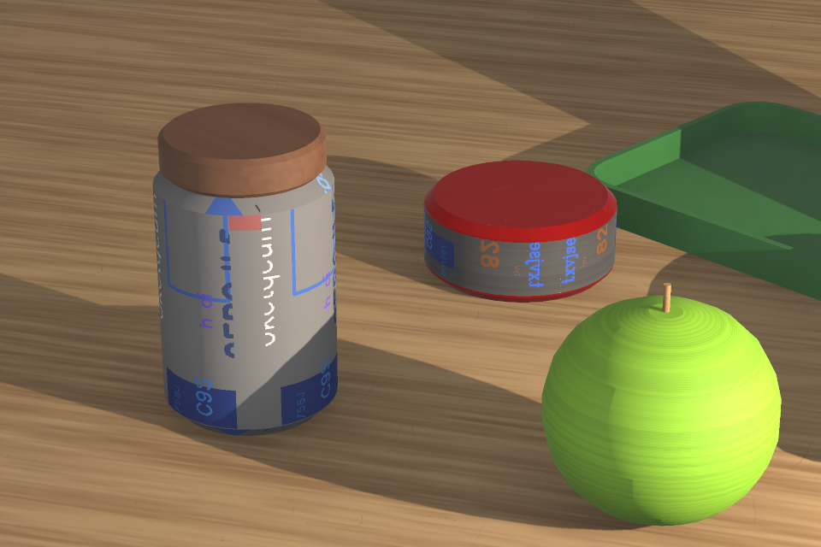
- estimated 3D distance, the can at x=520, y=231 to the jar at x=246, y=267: 17 cm.
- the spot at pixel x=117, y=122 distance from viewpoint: 113 cm.
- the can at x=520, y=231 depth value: 91 cm.
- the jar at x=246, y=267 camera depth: 79 cm.
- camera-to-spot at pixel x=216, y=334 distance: 80 cm.
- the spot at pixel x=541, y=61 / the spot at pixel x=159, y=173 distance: 44 cm.
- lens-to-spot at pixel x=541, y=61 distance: 121 cm.
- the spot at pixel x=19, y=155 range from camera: 108 cm.
